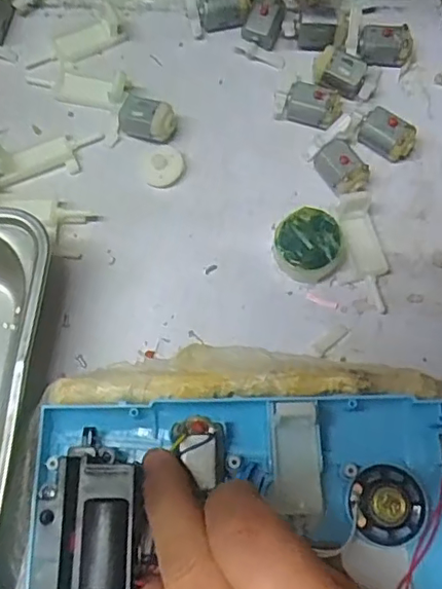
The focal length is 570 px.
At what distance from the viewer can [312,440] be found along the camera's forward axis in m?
0.225

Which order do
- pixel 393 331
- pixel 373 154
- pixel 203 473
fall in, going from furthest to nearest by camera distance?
pixel 373 154 > pixel 393 331 > pixel 203 473

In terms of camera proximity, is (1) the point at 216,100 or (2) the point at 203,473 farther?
(1) the point at 216,100

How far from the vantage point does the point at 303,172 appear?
12.04 inches

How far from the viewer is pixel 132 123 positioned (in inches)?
11.84

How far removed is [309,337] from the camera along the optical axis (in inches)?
10.96

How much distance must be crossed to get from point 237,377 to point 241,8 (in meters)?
0.214

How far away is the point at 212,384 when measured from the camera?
23.1 centimetres

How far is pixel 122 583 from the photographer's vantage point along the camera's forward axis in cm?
18.4

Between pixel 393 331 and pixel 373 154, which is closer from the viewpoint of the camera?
pixel 393 331

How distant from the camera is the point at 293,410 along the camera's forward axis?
0.218 meters

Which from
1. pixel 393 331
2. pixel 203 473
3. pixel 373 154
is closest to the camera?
pixel 203 473

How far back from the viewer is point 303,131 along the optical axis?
31.1 centimetres

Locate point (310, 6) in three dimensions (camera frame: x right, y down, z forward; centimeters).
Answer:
(5.1, -16.4, 32.5)

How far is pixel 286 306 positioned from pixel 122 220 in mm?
95

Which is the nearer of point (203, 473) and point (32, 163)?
point (203, 473)

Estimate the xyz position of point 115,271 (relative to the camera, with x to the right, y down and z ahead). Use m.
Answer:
(-0.053, -0.011, 0.287)

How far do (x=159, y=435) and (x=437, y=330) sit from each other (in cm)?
14.3

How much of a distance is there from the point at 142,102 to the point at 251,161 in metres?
0.065

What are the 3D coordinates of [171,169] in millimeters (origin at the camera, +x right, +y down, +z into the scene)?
(-26, -66, 299)

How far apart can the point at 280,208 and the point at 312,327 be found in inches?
2.60

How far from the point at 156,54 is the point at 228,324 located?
0.165 metres

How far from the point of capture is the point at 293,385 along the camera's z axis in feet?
0.756
